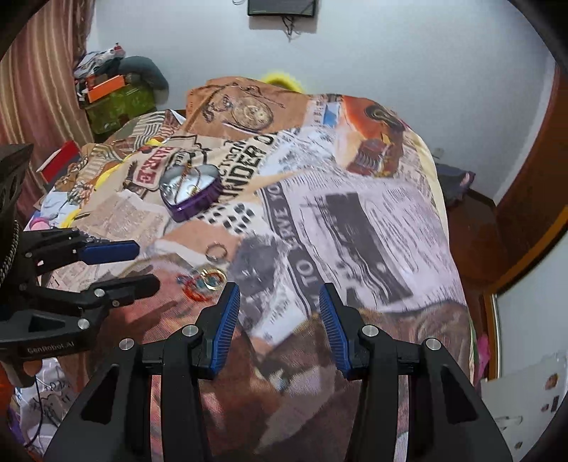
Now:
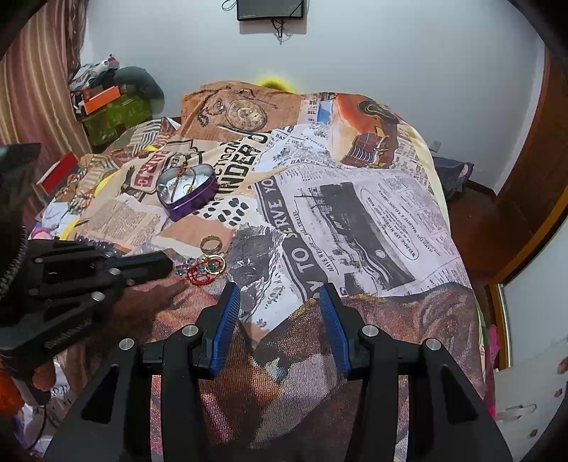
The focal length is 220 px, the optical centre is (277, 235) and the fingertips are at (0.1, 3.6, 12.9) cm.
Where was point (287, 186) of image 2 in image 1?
[293, 194]
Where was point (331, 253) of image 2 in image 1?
[335, 266]
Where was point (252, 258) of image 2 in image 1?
[258, 269]
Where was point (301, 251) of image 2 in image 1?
[306, 263]
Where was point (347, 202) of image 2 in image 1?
[351, 213]
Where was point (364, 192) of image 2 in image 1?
[369, 203]
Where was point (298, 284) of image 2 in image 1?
[302, 298]
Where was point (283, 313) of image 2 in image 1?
[287, 328]
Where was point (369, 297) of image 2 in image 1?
[368, 312]
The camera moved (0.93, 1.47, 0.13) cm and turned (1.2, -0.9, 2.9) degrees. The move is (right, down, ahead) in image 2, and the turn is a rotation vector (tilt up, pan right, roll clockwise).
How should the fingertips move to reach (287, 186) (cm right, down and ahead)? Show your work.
Same point in image 1: (293, 194)
Lens distortion: small
Without the rotation = (293, 194) rotated by (-1.2, 0.9, -2.9) degrees = (294, 198)
Disparity in y = 198 - 186 = 12 px
Pixels from centre = 198 - 235 = -37 px
Depth = (focal length * move down - pixels from centre * move ahead) / disparity = (220 * 1.47 - (-37) * 0.13) / 12 = (323.4 - (-4.81)) / 12 = 328.21 / 12 = 27.4 cm
Right of the camera = (x - centre x) * depth / focal length = (287 - 277) * 27.4 / 220 = 1.2 cm
Down from the camera = (y - centre y) * depth / focal length = (186 - 235) * 27.4 / 220 = -6.1 cm
From the fingertips = (right, down, depth) - fingertips = (1.2, -6.1, 27.4) - (0.1, 3.6, 12.9) = (1.1, -9.7, 14.5) cm
If I closed now, would that point be between the fingertips? no
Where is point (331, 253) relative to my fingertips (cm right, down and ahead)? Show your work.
Same point in image 1: (335, 266)
Lens distortion: small
Without the rotation = (335, 266) rotated by (-1.2, 0.9, -2.9) degrees = (341, 268)
Disparity in y = 268 - 253 = 15 px
Pixels from centre = 268 - 235 = 33 px
Depth = (focal length * move down - pixels from centre * move ahead) / disparity = (220 * 1.47 - 33 * 0.13) / 15 = (323.4 - 4.29) / 15 = 319.11 / 15 = 21.3 cm
Right of the camera ≈ 5.4 cm
Down from the camera ≈ 1.8 cm
From the fingertips = (right, down, depth) - fingertips = (5.4, 1.8, 21.3) - (0.1, 3.6, 12.9) = (5.3, -1.8, 8.4) cm
If I closed now, would that point be between the fingertips? no
